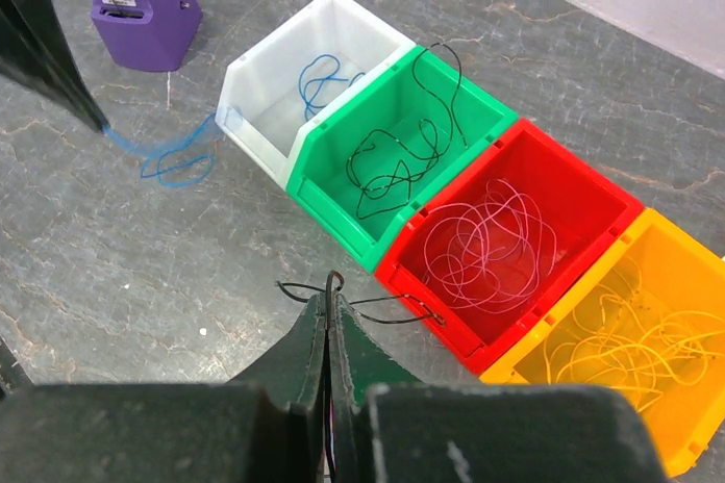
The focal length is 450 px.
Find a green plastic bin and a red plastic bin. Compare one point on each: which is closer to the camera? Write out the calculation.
Green plastic bin: pixel (391, 106), depth ≈ 44.2 cm
Red plastic bin: pixel (590, 210), depth ≈ 37.2 cm
Compare the depths: 37.2 < 44.2
Answer: red plastic bin
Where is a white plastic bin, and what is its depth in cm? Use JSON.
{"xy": [332, 28], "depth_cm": 48.5}
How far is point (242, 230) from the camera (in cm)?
46.4
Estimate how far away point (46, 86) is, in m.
0.291
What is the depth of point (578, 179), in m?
0.364
